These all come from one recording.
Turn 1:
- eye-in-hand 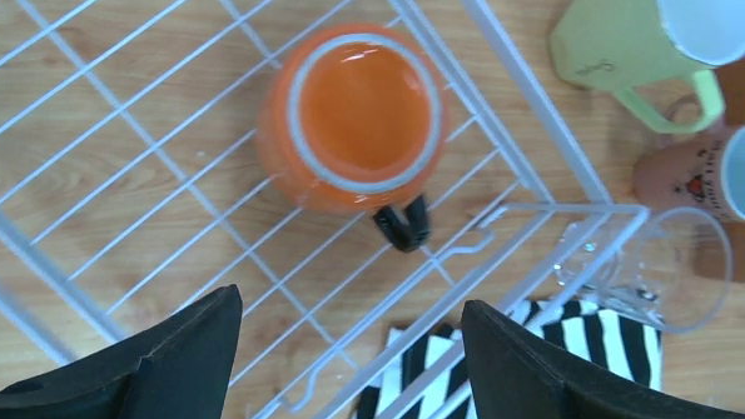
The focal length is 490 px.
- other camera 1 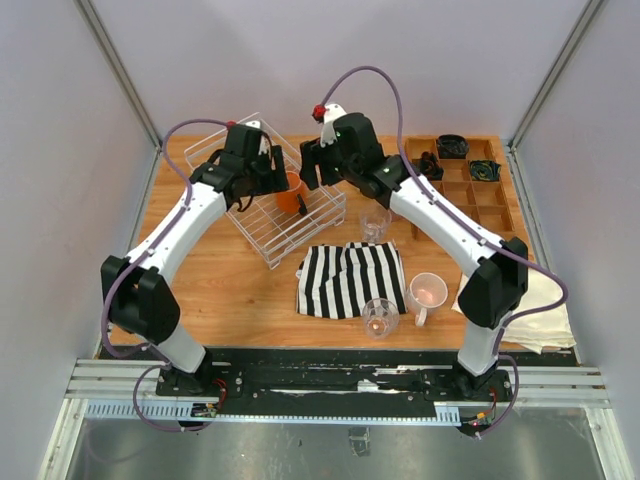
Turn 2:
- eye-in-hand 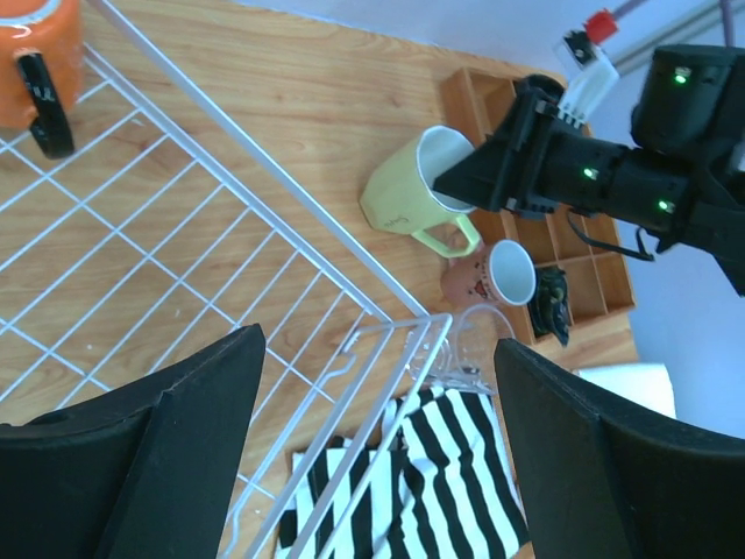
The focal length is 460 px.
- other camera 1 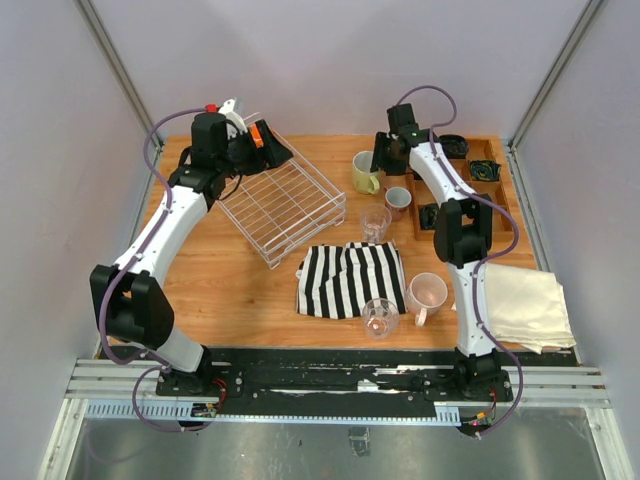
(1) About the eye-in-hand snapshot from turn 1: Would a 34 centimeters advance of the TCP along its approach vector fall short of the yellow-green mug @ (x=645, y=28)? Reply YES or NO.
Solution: NO
